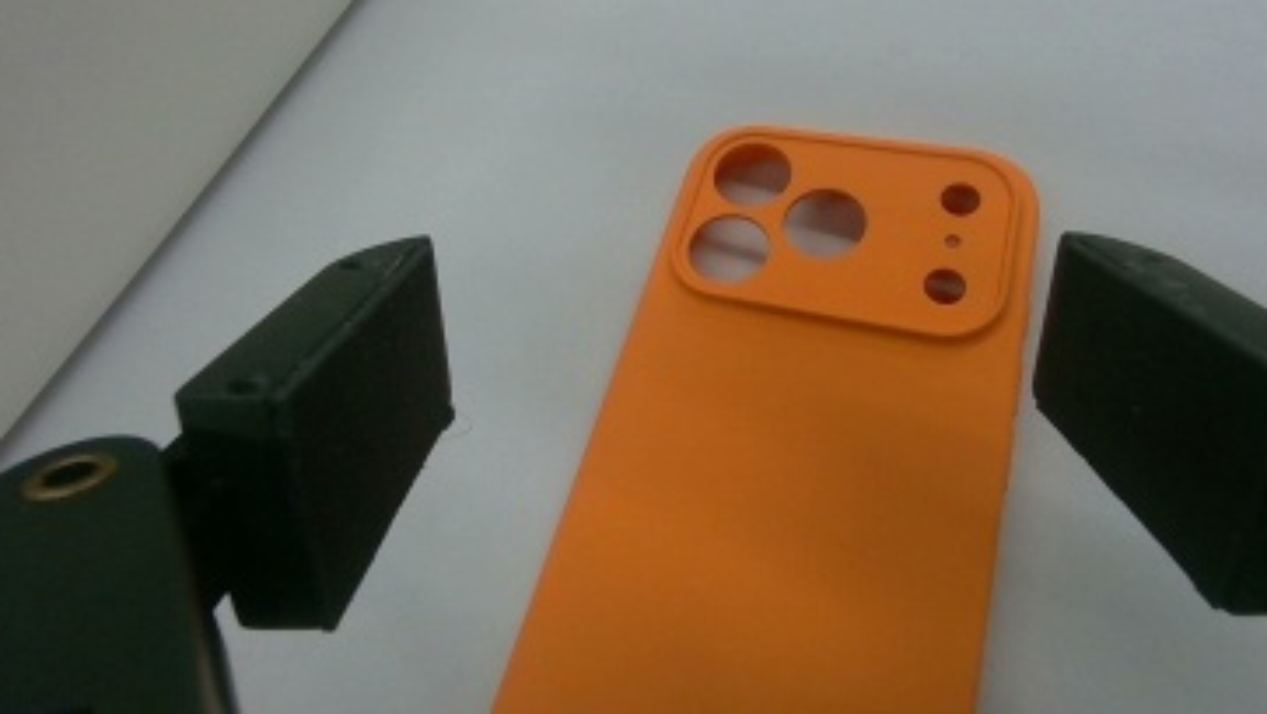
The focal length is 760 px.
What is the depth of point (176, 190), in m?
0.202
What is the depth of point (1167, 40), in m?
0.179
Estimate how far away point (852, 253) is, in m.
0.155
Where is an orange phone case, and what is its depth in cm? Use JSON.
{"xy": [768, 572], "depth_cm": 12.9}
